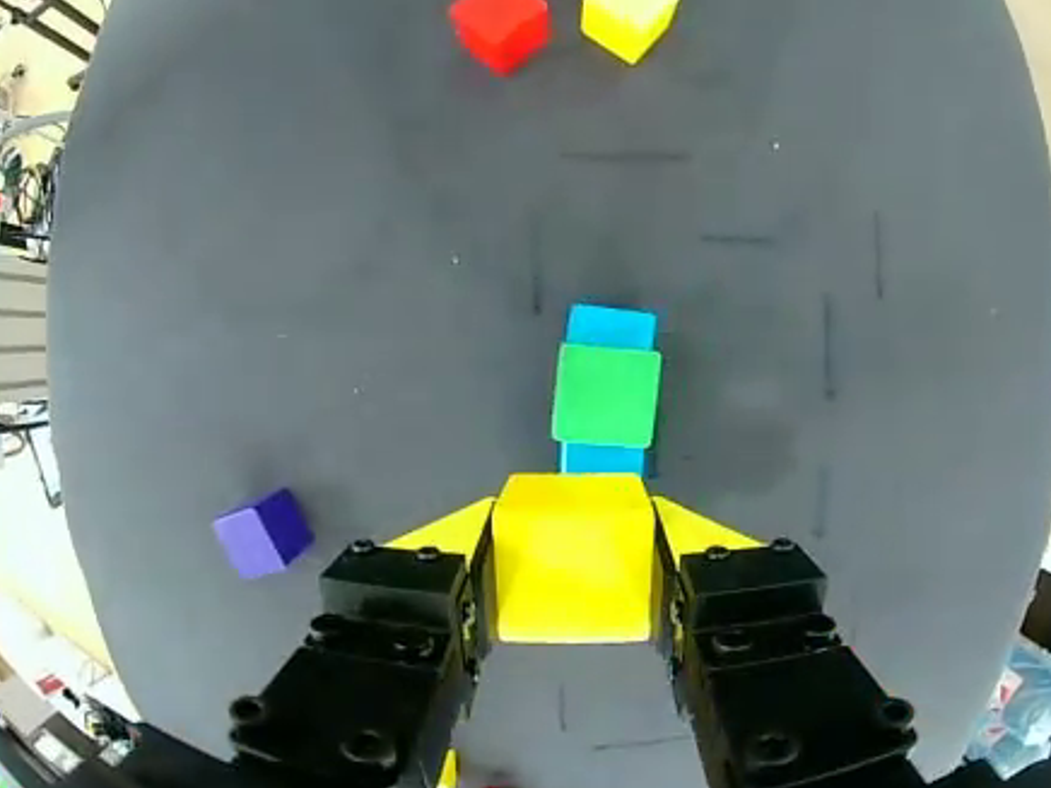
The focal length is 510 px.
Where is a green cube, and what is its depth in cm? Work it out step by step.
Location: (606, 386)
Edge pixels: (554, 391), (657, 400)
Apparent size = sqrt((657 - 554)^2 + (400 - 391)^2) = 103 px
Real size ≈ 3.0 cm
Depth = focal length * real size / apparent size = 510 * 3.0 / 103 = 14.9 cm
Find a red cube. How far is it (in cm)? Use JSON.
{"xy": [497, 18], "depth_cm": 17.8}
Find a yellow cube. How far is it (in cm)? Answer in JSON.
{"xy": [627, 10], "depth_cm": 18.2}
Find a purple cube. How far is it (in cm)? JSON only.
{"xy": [263, 536], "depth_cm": 16.5}
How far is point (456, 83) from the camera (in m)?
0.205
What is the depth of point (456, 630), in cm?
6.5
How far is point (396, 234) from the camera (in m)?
0.202
